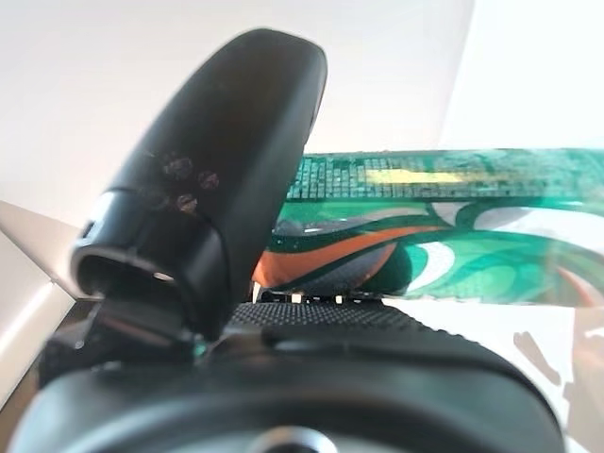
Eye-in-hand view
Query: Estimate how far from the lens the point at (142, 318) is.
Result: About 53 mm.
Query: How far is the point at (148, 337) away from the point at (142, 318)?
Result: About 4 mm.
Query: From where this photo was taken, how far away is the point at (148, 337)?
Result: 52 mm or so.
